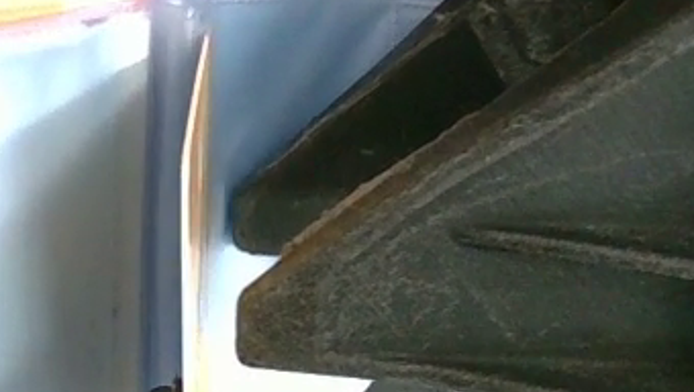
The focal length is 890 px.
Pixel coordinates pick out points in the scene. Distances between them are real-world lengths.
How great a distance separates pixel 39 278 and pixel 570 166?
79 mm

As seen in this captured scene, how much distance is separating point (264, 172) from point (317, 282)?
44 millimetres

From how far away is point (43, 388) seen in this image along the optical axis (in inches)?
5.56

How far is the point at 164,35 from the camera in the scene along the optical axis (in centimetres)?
14.0

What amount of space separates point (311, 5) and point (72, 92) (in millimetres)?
53

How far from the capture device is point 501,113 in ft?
0.39

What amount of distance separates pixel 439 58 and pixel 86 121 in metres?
0.06

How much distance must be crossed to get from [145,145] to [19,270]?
29 mm

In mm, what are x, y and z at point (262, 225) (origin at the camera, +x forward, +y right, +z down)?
(165, -16, 6)

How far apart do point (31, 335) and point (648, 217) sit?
0.304ft

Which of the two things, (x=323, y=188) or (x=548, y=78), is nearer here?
(x=548, y=78)

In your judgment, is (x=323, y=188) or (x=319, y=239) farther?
(x=323, y=188)

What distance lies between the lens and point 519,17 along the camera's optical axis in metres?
0.16

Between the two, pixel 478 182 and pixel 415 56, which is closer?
pixel 478 182

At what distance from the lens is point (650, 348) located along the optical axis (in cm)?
13.2

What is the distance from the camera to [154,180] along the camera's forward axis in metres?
0.15

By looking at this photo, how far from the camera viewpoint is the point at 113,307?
149 mm

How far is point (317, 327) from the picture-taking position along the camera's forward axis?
0.13m

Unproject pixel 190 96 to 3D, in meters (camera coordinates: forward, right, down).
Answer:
(0.145, -0.026, -0.016)

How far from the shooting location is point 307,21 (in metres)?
0.17

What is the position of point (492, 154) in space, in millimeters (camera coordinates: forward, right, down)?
(117, 18, -5)
